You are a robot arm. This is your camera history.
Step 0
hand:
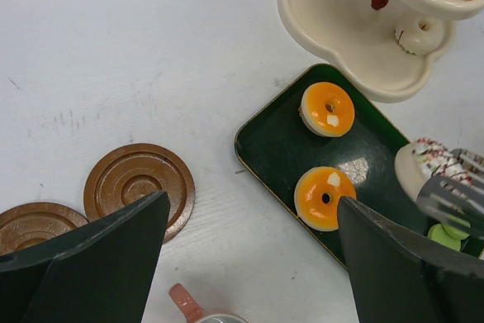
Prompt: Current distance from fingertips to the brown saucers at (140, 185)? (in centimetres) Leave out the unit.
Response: 23

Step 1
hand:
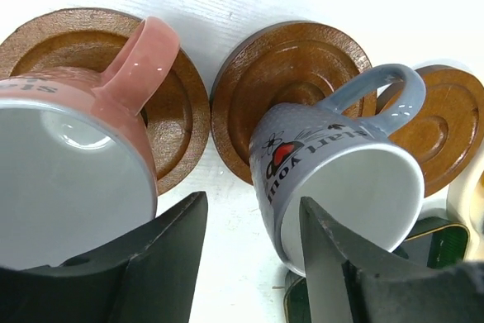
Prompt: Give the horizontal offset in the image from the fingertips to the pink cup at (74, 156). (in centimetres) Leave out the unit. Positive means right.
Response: -9

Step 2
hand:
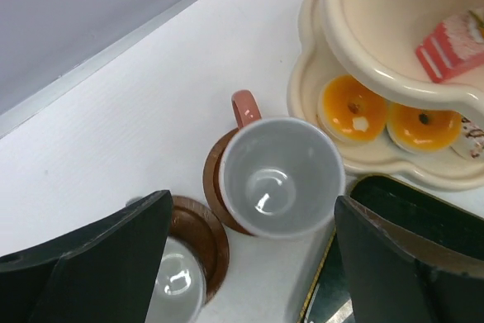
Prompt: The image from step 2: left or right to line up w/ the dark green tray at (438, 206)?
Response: right

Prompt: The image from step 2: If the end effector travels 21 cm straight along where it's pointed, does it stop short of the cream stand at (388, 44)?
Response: No

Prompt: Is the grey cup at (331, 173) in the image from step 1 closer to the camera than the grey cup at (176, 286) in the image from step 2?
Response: Yes

